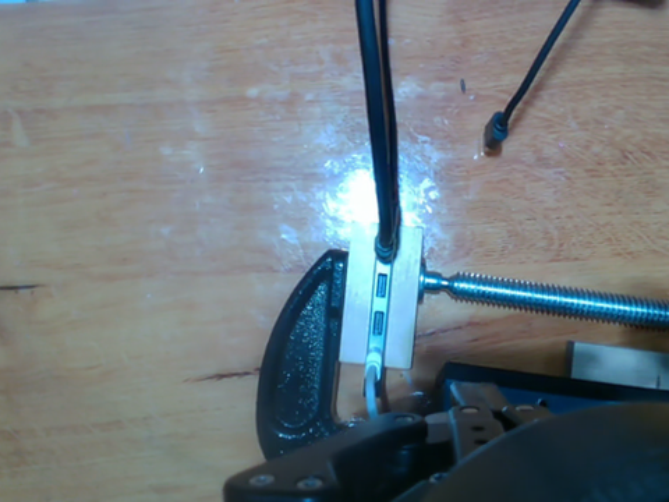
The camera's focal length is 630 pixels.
Distance of the spot at (x=276, y=176) relative to the spot at (x=475, y=94) (inches)? Roughly is fine. Say it as you would aloud. Answer: Five inches.
Report the point-to-point distance between the spot at (x=442, y=313) and the spot at (x=608, y=169). Report lengths in inches. Roughly is fine. Say it as you would aloud. Answer: Five inches.
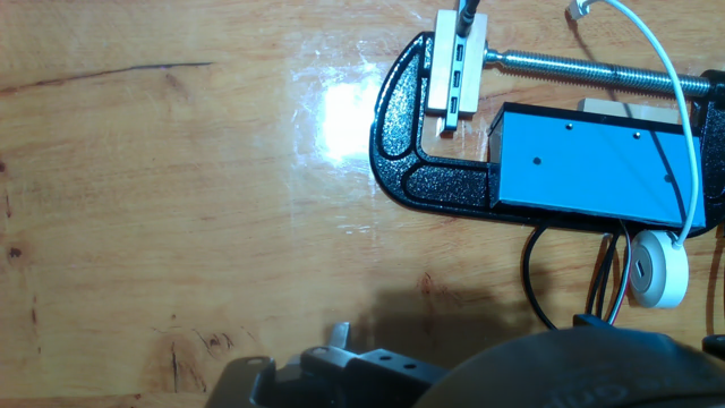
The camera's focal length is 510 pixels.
Distance of the spot at (x=647, y=217) relative to the spot at (x=654, y=93) (inches)? Roughly is fine. Say it as you would aloud. Answer: Five inches.
Report the point-to-point distance between the spot at (x=453, y=197) and the spot at (x=118, y=235). Report lengths in inches. Roughly is fine. Say it as you would aloud. Answer: Eleven inches.
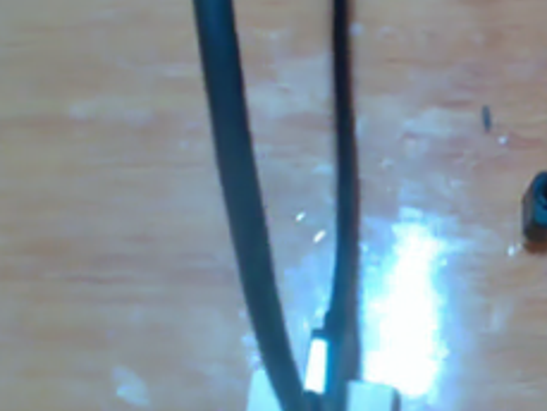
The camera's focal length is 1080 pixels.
Distance of the spot at (x=34, y=278) relative to the spot at (x=385, y=402) (inches)? Roughly is fine. Say it as you would aloud. Answer: Four inches.
Report the point-to-point distance between the spot at (x=244, y=338) and the spot at (x=493, y=409). Report lengths in inches. Roughly is fine. Say it as you would aloud. Answer: Three inches.
